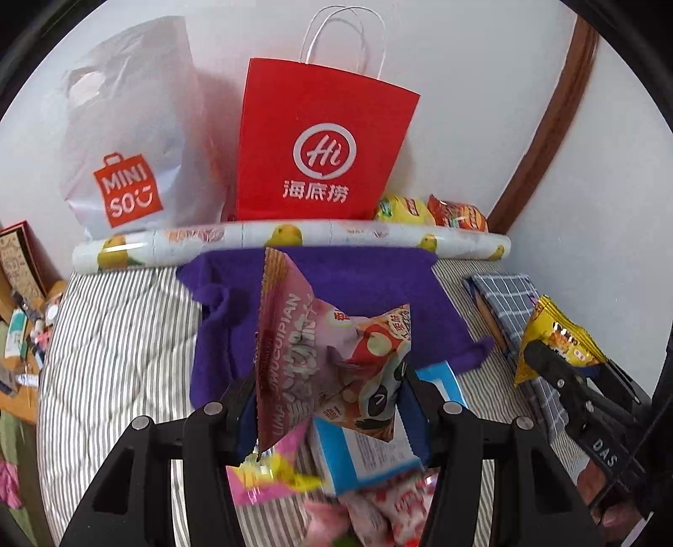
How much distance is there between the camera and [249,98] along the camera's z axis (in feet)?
0.72

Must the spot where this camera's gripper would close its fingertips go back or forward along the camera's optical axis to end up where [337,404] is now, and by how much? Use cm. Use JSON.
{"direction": "back", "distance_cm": 2.9}

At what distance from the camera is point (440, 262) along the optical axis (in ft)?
1.57

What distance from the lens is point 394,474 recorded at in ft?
0.56

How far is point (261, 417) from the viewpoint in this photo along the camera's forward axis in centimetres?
8.3

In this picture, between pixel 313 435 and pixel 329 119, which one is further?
pixel 329 119

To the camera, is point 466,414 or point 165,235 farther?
point 165,235

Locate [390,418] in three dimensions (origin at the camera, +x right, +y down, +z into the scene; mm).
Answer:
(26, 55, 102)

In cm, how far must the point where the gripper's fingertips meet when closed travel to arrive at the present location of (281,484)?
11.5

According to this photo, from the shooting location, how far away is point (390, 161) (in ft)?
1.10

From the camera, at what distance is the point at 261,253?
0.33 meters

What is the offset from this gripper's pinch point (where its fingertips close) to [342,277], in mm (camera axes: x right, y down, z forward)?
(17, -57, 244)

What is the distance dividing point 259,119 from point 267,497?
0.39 m

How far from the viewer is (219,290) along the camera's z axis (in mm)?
264

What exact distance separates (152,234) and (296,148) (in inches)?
8.54

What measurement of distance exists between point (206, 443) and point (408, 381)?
7.2cm

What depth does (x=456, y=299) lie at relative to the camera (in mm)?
420

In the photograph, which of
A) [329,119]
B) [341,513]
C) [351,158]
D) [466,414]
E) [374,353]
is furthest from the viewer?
[351,158]

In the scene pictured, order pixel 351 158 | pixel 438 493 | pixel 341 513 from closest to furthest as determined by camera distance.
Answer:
pixel 438 493 → pixel 341 513 → pixel 351 158

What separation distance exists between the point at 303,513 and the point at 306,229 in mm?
335

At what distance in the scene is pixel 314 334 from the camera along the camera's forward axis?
8.6 centimetres

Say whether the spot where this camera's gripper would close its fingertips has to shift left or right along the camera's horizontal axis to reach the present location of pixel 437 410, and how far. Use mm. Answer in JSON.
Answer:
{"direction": "right", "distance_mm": 35}

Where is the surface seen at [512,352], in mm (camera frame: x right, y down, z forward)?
(301, 98, 343)

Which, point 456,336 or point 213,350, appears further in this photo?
point 456,336

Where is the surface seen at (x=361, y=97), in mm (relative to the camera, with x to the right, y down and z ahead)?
(38, -239, 247)

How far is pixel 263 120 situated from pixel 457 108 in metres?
0.39

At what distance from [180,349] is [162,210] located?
0.18 m
